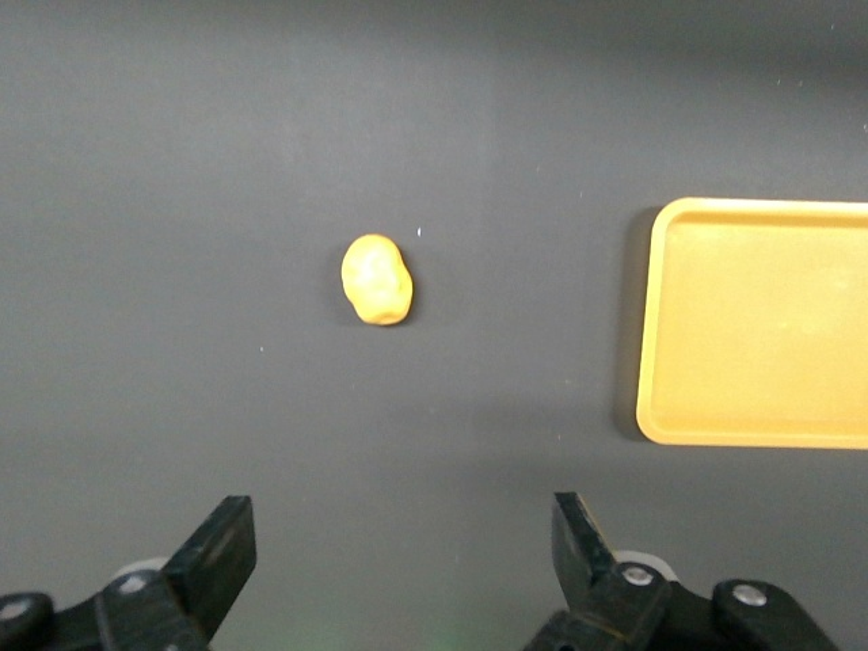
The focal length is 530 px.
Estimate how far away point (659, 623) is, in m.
0.094
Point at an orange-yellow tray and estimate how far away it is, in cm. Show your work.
Pixel: (754, 342)
Opposite edges: (752, 446), (757, 201)
Span in pixels = sqrt((757 - 752)^2 + (446 - 201)^2) = 245 px
Physical span ≈ 26.4 cm
Depth = focal length * physical span / span in pixels = 530 * 26.4 / 245 = 57.1 cm
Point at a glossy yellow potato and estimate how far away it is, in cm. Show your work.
Pixel: (377, 284)
Opposite edges: (357, 239), (395, 323)
Span in pixels = sqrt((395 - 357)^2 + (323 - 239)^2) = 92 px
Physical span ≈ 9.4 cm
Depth = focal length * physical span / span in pixels = 530 * 9.4 / 92 = 54.2 cm
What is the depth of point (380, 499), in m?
0.610
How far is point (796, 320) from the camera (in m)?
0.573
